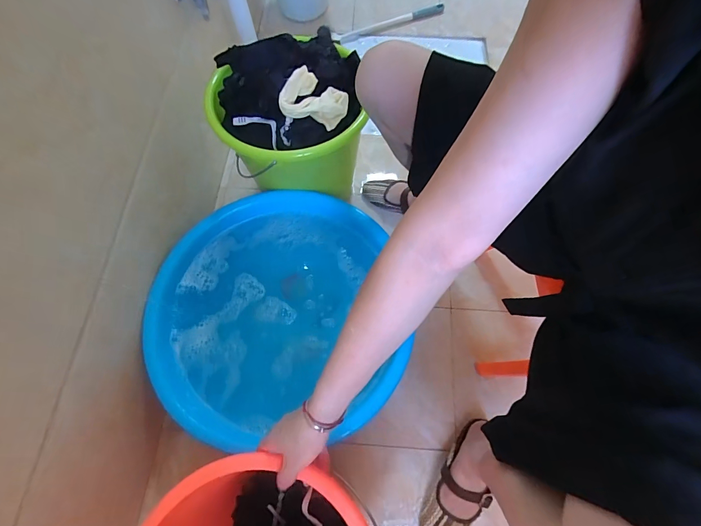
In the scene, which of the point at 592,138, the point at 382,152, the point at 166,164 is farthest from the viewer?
the point at 382,152

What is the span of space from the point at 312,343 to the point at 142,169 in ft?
1.516

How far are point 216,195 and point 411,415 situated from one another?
0.720 metres

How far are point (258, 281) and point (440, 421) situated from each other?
1.539 ft

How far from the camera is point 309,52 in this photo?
614mm

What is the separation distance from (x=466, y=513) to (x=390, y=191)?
2.291 feet

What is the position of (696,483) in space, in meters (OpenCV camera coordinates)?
(0.281, 0.179, 0.274)

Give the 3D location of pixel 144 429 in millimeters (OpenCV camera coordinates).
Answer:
(-401, 325, 658)

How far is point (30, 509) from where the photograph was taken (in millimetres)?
454

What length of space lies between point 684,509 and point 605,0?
1.194ft

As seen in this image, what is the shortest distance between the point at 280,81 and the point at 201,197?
383mm

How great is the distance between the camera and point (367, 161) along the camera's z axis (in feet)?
3.266

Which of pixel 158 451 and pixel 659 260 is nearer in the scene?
pixel 659 260

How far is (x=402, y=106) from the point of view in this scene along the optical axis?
534mm

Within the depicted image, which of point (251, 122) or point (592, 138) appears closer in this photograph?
point (592, 138)

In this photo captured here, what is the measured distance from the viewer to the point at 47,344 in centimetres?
47.7

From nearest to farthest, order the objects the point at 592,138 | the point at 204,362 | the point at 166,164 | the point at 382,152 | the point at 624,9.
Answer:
1. the point at 624,9
2. the point at 592,138
3. the point at 204,362
4. the point at 166,164
5. the point at 382,152

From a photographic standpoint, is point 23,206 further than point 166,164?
No

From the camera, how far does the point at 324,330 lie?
64.2cm

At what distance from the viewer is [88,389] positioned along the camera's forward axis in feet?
1.760

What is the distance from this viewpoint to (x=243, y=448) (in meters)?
0.563

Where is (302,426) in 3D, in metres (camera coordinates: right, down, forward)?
(-0.054, 0.184, 0.382)

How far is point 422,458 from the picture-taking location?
2.264 feet
